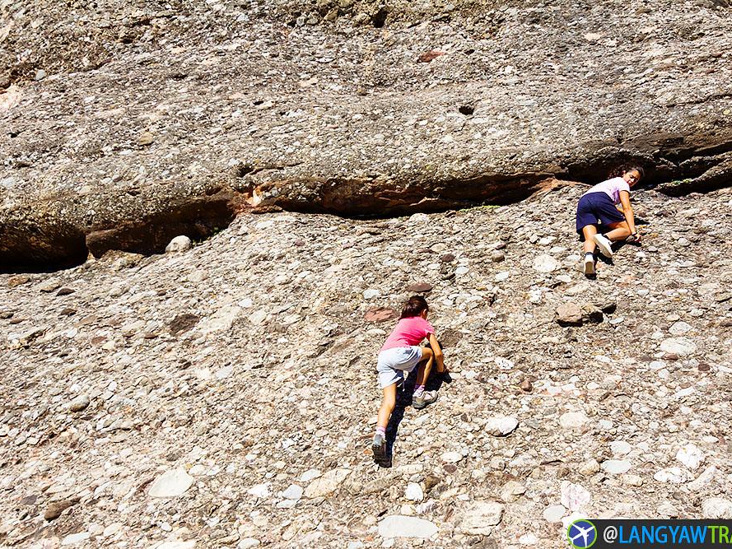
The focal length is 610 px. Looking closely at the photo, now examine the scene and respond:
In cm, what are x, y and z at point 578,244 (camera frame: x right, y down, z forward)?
(226, -32, 648)

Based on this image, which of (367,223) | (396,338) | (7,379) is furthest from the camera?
(367,223)

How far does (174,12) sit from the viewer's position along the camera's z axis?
35.0 feet

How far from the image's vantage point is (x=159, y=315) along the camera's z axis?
6.88 meters

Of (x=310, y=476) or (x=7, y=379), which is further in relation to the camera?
(x=7, y=379)

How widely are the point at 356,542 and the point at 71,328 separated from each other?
4657 millimetres

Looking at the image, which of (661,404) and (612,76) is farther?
(612,76)

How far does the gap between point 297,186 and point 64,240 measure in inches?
136

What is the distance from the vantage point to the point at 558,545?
3722 millimetres

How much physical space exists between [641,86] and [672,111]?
2.45 ft

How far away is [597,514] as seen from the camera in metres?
3.86

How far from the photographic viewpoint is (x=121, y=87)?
32.0 feet

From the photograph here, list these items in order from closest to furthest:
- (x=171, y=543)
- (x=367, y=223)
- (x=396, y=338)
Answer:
(x=171, y=543), (x=396, y=338), (x=367, y=223)

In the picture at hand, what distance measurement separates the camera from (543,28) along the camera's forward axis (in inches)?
375

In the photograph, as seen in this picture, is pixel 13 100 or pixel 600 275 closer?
pixel 600 275

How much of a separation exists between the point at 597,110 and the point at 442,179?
2.20 m

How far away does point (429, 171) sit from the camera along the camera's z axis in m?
7.76

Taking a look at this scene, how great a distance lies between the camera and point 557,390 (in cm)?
490

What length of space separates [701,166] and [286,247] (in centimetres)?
499

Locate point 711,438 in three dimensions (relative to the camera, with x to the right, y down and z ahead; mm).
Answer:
(2413, 1143, 4249)

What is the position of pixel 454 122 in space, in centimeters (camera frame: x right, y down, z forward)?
(120, -206, 823)

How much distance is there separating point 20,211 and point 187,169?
8.18 ft

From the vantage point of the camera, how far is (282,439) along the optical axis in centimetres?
492
